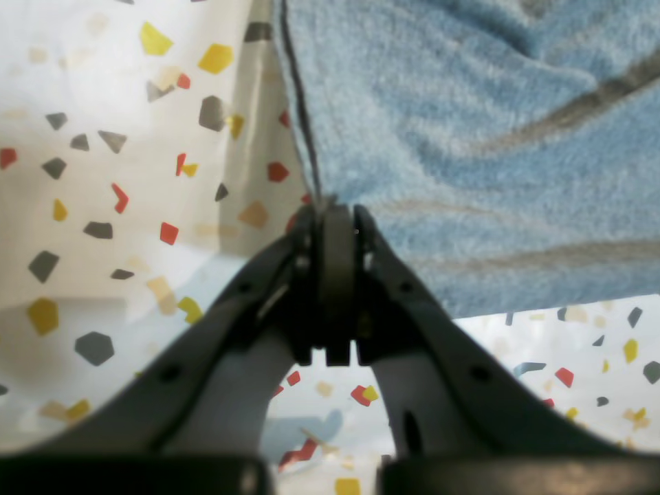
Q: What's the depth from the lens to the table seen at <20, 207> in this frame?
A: Roughly 14.7 centimeters.
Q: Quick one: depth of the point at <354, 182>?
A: Roughly 15.4 centimeters.
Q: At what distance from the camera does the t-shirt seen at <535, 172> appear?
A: Roughly 18.2 centimeters.
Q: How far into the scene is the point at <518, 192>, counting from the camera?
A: Roughly 18.1 centimeters.
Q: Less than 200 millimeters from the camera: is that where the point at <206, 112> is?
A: Yes.
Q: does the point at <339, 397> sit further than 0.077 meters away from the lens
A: Yes.
